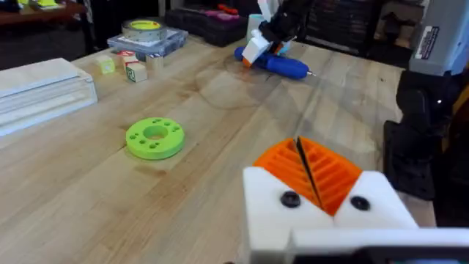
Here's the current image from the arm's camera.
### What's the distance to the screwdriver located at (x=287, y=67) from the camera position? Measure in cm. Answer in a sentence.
Along the camera's viewing axis, the screwdriver located at (x=287, y=67) is 65.7 centimeters out.

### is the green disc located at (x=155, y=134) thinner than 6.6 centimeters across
No.

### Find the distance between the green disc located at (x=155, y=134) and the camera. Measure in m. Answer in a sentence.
The camera sees the green disc located at (x=155, y=134) at a depth of 0.435 meters.

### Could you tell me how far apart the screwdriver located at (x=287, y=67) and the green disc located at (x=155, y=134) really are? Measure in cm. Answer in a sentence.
In the real scene, the screwdriver located at (x=287, y=67) and the green disc located at (x=155, y=134) are separated by 38.0 centimeters, point to point.

